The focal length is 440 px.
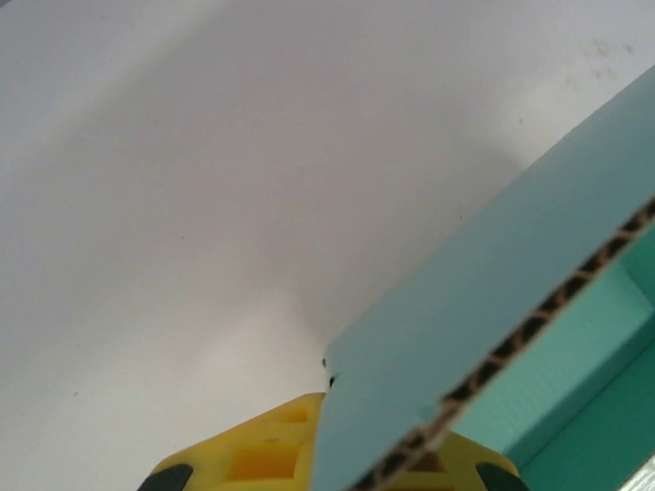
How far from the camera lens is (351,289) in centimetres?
23.3

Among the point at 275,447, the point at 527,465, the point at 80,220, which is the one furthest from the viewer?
the point at 80,220

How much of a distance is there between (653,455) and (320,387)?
5.80 inches

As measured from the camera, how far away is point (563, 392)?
0.719 ft

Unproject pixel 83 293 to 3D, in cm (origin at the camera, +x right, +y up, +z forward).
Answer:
(-13.4, -2.6, 23.7)

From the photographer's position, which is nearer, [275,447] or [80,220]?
[275,447]

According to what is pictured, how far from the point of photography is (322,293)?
0.233 meters

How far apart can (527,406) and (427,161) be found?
13.7 cm

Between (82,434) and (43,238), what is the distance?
11.0 centimetres

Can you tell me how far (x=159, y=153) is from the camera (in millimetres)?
252

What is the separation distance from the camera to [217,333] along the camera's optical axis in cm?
23.1

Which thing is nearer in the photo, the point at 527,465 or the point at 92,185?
the point at 527,465

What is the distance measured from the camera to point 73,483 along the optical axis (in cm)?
21.8

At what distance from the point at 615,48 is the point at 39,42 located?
34.5 centimetres

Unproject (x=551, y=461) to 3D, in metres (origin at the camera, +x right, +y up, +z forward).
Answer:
(0.107, -0.103, 0.207)

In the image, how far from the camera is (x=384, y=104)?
0.254 meters

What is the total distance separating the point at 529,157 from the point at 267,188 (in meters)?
0.147

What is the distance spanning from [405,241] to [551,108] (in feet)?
0.375

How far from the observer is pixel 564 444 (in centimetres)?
20.9

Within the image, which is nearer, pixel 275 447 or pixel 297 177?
pixel 275 447

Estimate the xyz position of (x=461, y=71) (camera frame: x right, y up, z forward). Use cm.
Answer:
(7.8, 10.1, 25.7)

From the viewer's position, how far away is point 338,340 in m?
0.219

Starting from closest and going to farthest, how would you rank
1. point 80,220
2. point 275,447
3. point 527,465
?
point 275,447, point 527,465, point 80,220
